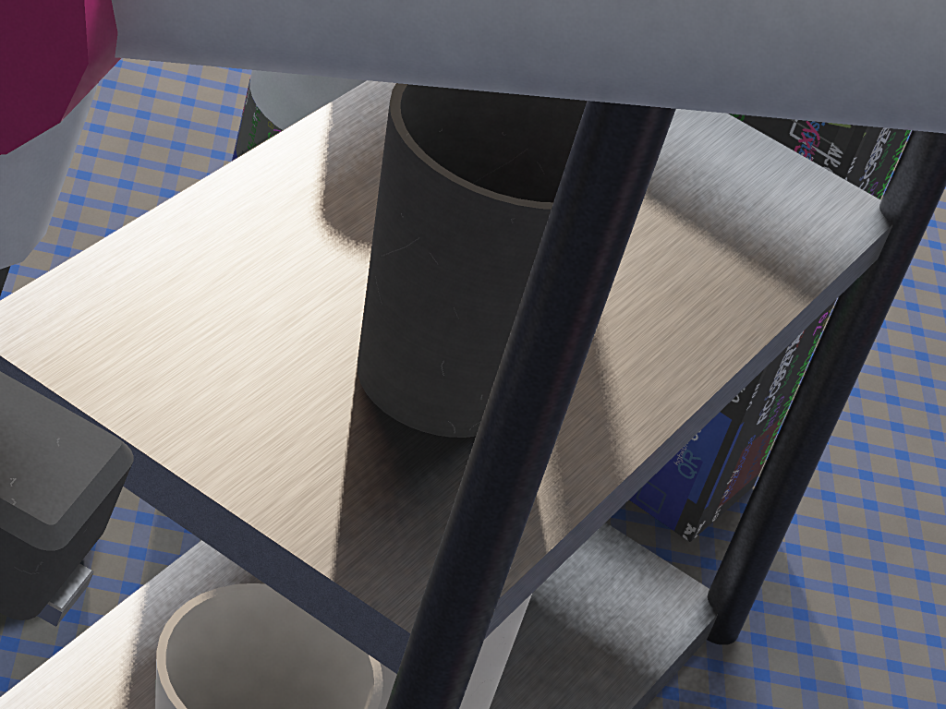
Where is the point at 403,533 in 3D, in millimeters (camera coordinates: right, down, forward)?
(-20, 50, 652)

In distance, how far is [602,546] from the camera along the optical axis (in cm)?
97.6

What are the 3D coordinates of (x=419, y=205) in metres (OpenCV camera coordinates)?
(-0.014, -0.041, 0.634)

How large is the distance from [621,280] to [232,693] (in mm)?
202

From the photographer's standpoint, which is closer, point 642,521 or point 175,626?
point 175,626

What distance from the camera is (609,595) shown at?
0.954m

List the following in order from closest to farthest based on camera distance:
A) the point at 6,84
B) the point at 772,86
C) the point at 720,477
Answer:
the point at 772,86 < the point at 6,84 < the point at 720,477

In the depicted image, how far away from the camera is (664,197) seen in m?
0.812

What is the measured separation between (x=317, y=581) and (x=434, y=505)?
4.7 cm

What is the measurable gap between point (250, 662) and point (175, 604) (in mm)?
89

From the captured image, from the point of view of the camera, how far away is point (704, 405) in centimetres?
73.1

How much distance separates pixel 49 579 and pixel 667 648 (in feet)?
1.556

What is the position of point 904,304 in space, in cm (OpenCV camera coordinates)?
(22.2, -2.6, 119.6)

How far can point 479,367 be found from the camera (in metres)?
0.666

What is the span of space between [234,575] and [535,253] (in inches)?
12.57

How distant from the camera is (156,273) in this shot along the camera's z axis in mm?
712

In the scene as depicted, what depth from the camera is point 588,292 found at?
1.741 feet

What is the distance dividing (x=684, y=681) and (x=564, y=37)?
59.9 centimetres

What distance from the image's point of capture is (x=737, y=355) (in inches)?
29.63

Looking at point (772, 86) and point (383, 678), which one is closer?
point (772, 86)

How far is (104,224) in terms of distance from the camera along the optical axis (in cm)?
108.5

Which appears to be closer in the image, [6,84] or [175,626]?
[6,84]

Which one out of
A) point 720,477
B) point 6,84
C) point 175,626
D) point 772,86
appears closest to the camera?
point 772,86
